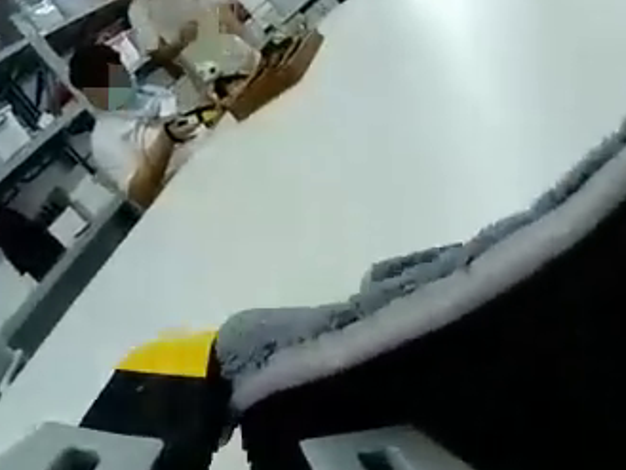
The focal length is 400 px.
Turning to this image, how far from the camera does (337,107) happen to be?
0.661m

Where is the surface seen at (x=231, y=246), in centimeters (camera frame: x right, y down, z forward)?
(-11.0, 1.6, 53.7)

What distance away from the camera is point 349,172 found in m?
0.472

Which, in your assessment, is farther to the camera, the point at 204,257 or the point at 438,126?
the point at 204,257

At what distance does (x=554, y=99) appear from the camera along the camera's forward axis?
0.299 m

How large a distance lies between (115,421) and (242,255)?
1.406 feet

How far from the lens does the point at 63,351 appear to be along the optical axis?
24.69 inches

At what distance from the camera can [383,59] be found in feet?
2.243

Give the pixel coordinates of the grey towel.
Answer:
(448, 261)

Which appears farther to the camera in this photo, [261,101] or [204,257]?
[261,101]

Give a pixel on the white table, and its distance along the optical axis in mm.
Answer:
(410, 99), 497 mm

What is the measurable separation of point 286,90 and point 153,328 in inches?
29.97

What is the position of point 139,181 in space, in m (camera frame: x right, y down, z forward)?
(-0.675, -0.198, 1.458)

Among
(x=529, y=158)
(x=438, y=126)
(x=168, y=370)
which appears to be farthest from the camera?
(x=438, y=126)

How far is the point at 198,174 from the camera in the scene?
3.214ft

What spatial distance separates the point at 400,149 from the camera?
1.416 ft

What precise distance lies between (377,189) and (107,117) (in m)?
1.532

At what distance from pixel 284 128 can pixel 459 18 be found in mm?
402

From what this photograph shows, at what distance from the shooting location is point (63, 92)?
89.29 inches
